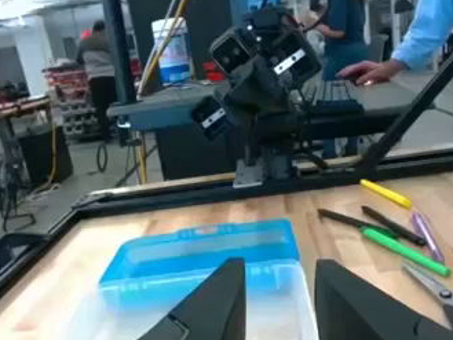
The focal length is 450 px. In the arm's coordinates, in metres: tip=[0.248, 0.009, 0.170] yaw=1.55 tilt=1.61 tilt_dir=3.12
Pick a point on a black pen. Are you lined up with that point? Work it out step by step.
Black pen: pixel (402, 231)
Spot straight below the gripper: below the image
Error right in the image ≈ 0.146 m
Error up in the image ≈ 0.353 m
Image right, in the arm's axes = (cos(yaw), sin(yaw)) = (cos(1.55), sin(1.55)) = (0.021, 1.000)
Image up, in the arm's axes = (-sin(yaw), cos(yaw)) = (-1.000, 0.021)
Move = error right * image right + error up * image up = 0.146 * (0.021, 1.000) + 0.353 * (-1.000, 0.021) = (-0.350, 0.153) m
Goal = tip + move = (0.248, 0.009) + (-0.350, 0.153) = (-0.102, 0.162) m
Distance to move = sqrt((-0.350)^2 + 0.153^2) = 0.382 m
Lined up (within 0.02 m)? 0.382 >= 0.02, so no
